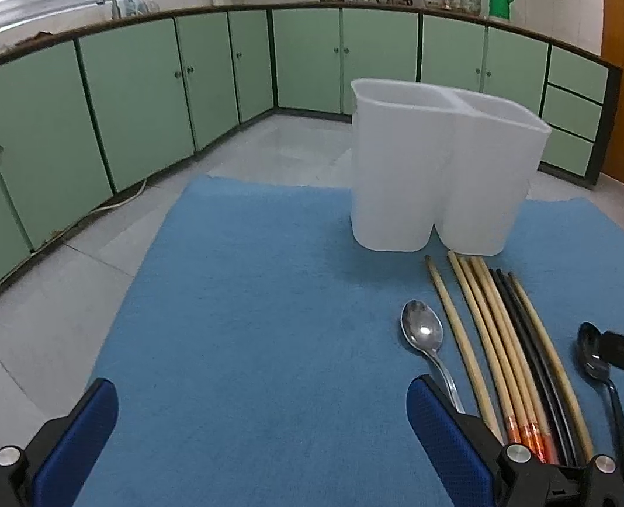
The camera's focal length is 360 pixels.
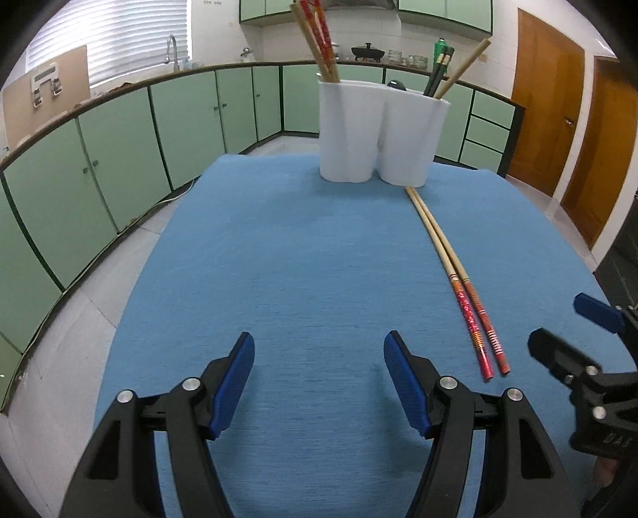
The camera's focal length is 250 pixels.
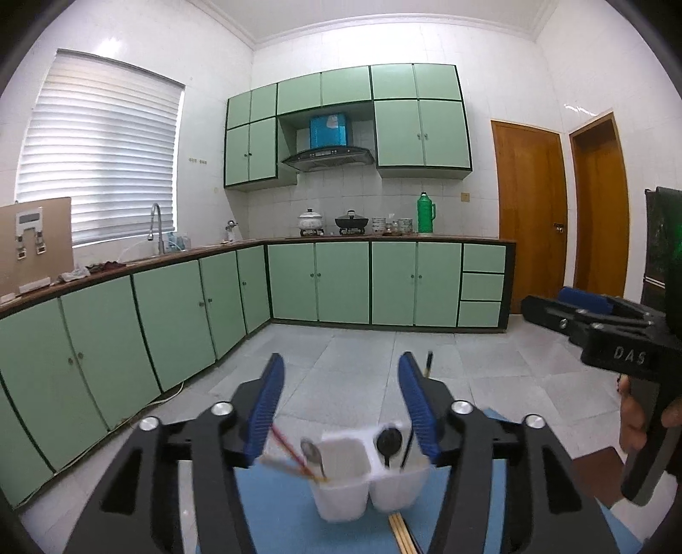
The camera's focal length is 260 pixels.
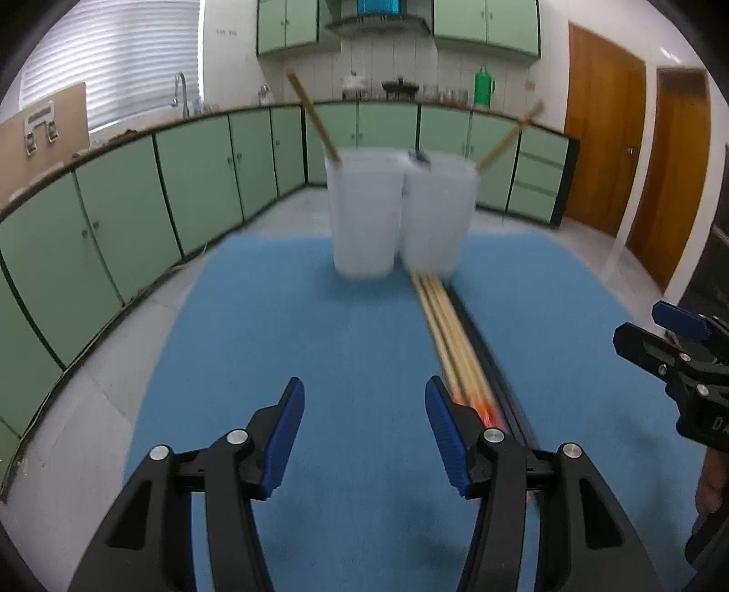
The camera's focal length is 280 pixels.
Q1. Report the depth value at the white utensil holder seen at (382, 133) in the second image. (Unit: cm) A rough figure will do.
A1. ~24 cm

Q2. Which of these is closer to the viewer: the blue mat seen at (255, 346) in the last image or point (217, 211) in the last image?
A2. The blue mat seen at (255, 346) in the last image

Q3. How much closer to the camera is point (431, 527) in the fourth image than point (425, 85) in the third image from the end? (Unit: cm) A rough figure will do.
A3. 122 cm

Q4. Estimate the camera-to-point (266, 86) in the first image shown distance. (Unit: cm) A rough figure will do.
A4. ~211 cm

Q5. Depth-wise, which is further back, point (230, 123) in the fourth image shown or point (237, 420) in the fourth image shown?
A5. Point (230, 123) in the fourth image shown

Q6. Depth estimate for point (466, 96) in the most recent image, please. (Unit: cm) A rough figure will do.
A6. ~145 cm

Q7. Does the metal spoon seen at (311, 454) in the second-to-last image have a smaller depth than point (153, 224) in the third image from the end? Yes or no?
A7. Yes

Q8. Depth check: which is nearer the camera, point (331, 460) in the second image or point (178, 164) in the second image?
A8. Point (331, 460) in the second image

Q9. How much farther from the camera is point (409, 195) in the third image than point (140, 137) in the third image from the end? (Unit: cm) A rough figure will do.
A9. 144 cm

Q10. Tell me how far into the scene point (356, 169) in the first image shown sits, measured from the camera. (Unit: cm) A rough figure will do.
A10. ~25 cm

